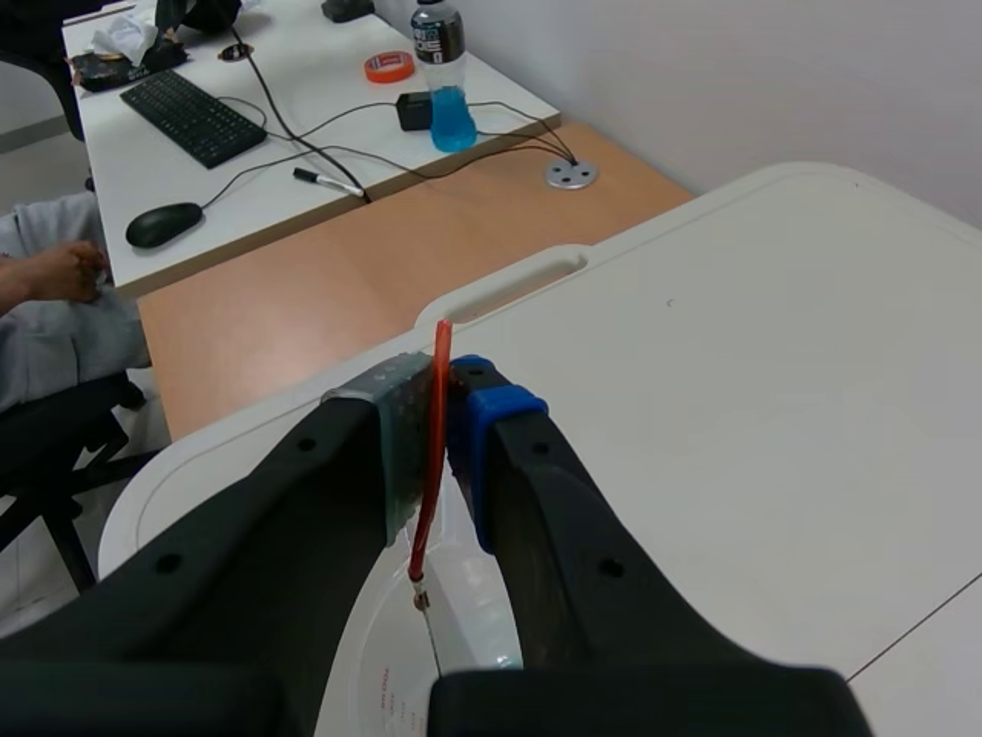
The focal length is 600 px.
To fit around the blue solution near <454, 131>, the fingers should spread 0.057 metres.
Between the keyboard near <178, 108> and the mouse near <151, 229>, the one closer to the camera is the mouse.
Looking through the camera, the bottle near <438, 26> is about 0.765 metres away.
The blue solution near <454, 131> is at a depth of 0.888 metres.
